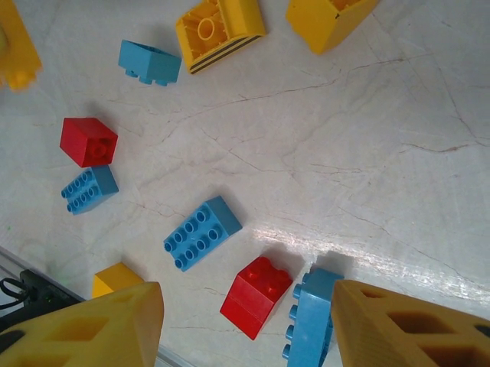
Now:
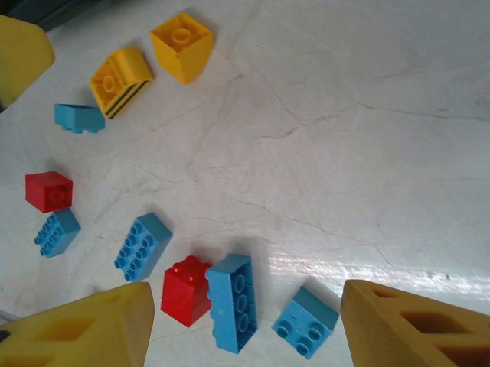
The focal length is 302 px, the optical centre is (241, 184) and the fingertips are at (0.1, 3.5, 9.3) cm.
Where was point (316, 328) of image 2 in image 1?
out of view
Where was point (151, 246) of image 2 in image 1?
[219, 239]
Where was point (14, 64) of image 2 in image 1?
out of view
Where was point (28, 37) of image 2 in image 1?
out of view
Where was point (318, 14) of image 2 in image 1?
out of view
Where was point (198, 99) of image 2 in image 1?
[326, 75]
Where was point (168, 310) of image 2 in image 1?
[231, 315]
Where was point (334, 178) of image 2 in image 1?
out of view
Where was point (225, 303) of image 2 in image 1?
[314, 331]
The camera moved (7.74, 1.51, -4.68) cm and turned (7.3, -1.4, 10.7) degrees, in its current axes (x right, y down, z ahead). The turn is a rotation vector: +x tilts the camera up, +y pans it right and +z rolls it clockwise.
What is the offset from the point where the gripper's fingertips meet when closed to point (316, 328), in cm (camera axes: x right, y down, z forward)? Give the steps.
Same point in image 1: out of view, so can't triangulate
Depth by eye ≈ 19.0 cm
Right of the camera ≈ 4.8 cm
Down from the camera ≈ 9.2 cm
Offset = (right, down, depth) − fingertips = (4.8, 9.2, 19.0) − (0.1, 3.5, 9.3) = (4.7, 5.7, 9.7) cm
Between the fingers? no
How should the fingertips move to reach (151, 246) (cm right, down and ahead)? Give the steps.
Same point in image 1: (219, 239)
Lens distortion: small
Corrected for the turn = (219, 239) rotated by (-7.3, 1.4, -10.7) degrees = (240, 282)
Disparity in x = 240 − 151 = 89 px
Pixels from centre = 240 − 241 = -1 px
Depth = (focal length × move right − pixels from centre × move ahead) ÷ disparity = (302 × 7.74 − (-1) × (-4.68)) ÷ 89 = (2337.48 − 4.68) ÷ 89 = 2332.8 ÷ 89 = 26.2 cm
Right of the camera = (x − centre x) × depth ÷ focal length = (151 − 241) × 26.2 ÷ 302 = -7.8 cm
Down from the camera = (y − centre y) × depth ÷ focal length = (246 − 184) × 26.2 ÷ 302 = 5.4 cm
Offset = (right, down, depth) − fingertips = (-7.8, 5.4, 26.2) − (0.1, 3.5, 9.3) = (-7.9, 1.9, 16.9) cm
Between the fingers? no
